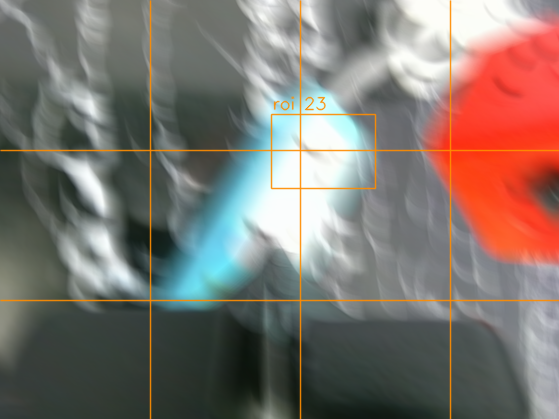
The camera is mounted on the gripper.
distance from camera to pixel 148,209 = 6 inches
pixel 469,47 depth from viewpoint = 11 inches
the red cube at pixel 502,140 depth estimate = 4 inches
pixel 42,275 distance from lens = 5 inches
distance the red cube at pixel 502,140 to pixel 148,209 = 5 inches
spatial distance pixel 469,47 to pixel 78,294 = 12 inches
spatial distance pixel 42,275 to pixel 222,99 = 4 inches
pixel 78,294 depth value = 6 inches
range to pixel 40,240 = 5 inches
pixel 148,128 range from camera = 6 inches
